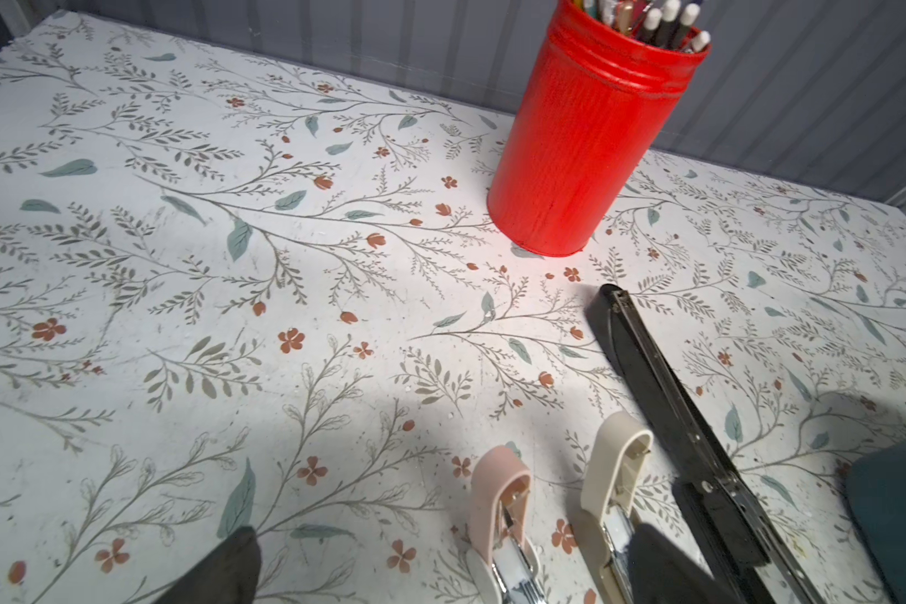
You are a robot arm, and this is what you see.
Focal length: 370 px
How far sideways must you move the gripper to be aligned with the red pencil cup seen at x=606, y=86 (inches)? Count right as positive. +4.1
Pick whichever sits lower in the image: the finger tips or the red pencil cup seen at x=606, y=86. the finger tips
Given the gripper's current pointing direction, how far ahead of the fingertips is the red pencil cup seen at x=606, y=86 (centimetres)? 20.7
